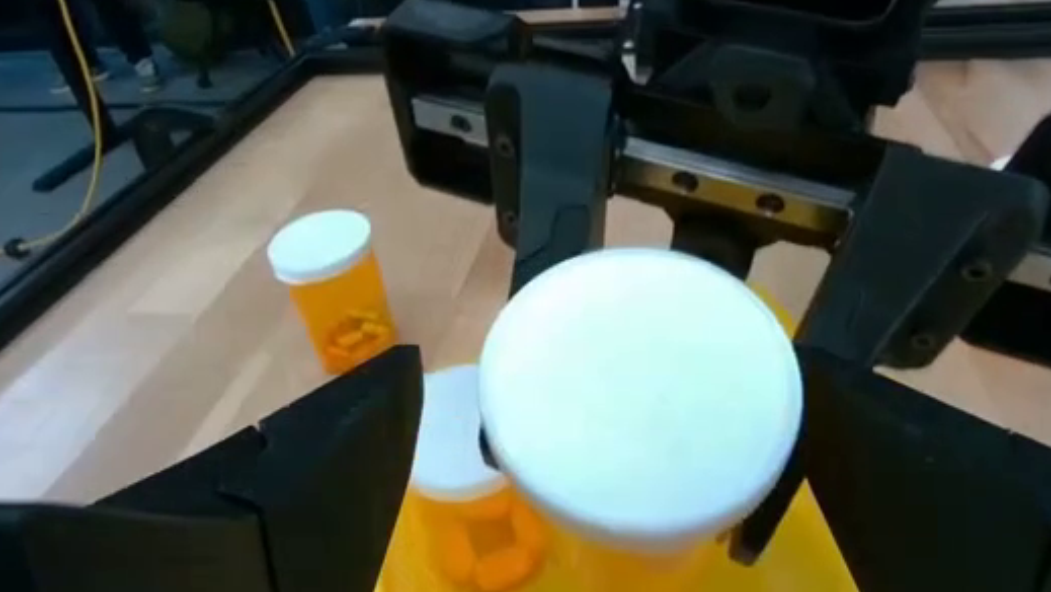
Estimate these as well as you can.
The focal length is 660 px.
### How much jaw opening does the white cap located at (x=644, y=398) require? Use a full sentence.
In reality, the white cap located at (x=644, y=398) is 0.041 meters wide.

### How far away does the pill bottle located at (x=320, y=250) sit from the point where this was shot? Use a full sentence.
The distance from the camera to the pill bottle located at (x=320, y=250) is 0.273 meters.

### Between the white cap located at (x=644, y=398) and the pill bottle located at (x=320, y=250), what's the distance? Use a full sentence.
Between the white cap located at (x=644, y=398) and the pill bottle located at (x=320, y=250), the distance is 0.214 meters.

